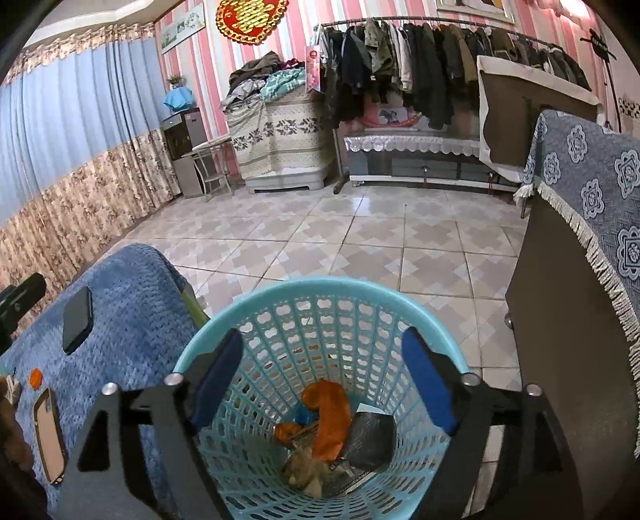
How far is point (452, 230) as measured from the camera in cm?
119.0

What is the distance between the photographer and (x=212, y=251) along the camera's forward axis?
54.91 inches

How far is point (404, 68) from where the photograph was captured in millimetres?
1102

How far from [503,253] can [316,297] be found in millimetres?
1146

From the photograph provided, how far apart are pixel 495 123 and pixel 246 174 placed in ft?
6.356

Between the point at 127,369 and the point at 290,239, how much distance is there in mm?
1187

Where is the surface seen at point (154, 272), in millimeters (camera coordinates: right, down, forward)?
(-313, 18, 386)

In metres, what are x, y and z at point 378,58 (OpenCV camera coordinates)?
(0.357, -1.278, 1.119)

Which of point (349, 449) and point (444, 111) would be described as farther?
point (444, 111)

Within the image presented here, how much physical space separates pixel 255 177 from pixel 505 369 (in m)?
2.116

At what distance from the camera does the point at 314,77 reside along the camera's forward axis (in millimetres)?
1324

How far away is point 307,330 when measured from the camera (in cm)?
28.9

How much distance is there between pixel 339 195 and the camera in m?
1.772

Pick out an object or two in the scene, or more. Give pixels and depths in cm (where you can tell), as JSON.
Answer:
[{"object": "orange wrapper", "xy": [328, 416], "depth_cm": 28.9}, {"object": "dark crumpled packet", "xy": [370, 440], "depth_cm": 25.0}, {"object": "phone case", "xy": [48, 436]}, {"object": "brownish scrap", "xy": [304, 472], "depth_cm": 23.8}, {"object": "black phone", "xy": [78, 320]}, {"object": "light blue basket", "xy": [256, 304], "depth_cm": 25.3}]

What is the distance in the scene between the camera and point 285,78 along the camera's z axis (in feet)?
4.638

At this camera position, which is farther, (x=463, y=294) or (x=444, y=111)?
(x=444, y=111)

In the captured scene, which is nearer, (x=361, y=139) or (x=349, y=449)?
(x=349, y=449)

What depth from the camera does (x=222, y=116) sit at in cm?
216.5
